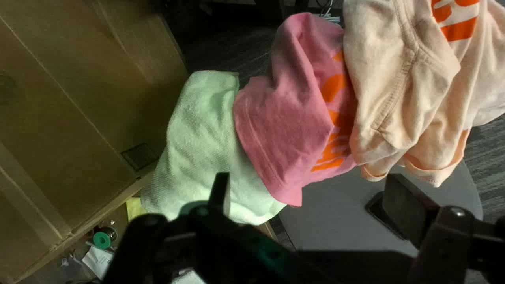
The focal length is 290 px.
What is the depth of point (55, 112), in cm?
42.3
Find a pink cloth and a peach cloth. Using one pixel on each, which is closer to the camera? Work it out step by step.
Pink cloth: pixel (295, 103), depth ≈ 25.7 cm
Peach cloth: pixel (425, 44), depth ≈ 21.6 cm
Comparison: 21.6 < 25.7
Closer: peach cloth
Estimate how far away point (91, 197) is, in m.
0.45
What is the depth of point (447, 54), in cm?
21.2
